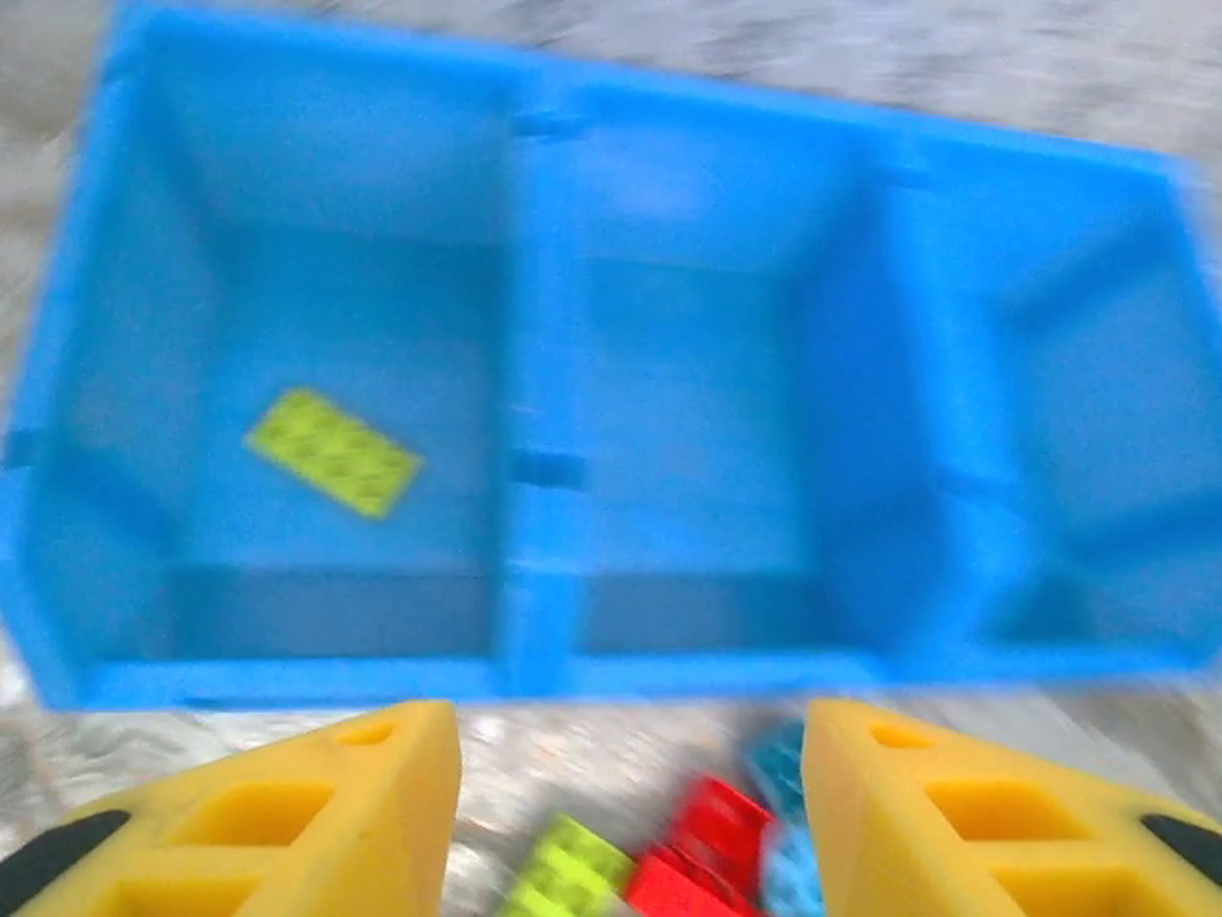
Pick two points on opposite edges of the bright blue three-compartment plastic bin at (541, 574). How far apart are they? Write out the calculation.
Actual size ≈ 24.4 cm
Edges: (611, 67), (611, 698)
Size in the image = 698 − 67 = 631 px
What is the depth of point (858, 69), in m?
0.444
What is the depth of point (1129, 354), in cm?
37.0
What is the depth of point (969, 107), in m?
0.474
